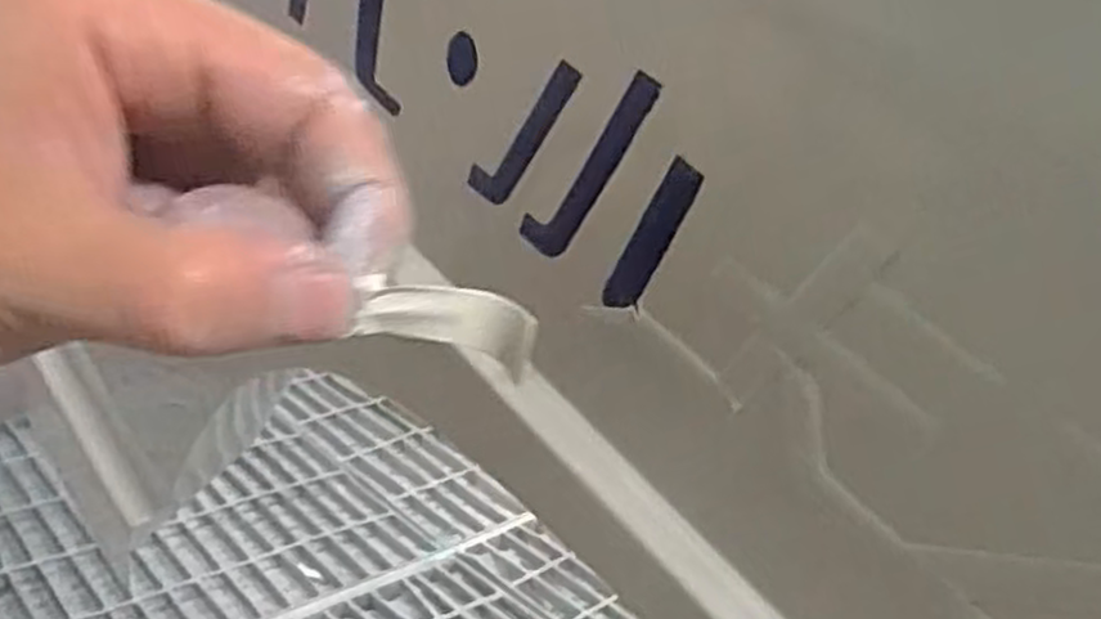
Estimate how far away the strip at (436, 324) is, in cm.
16.9
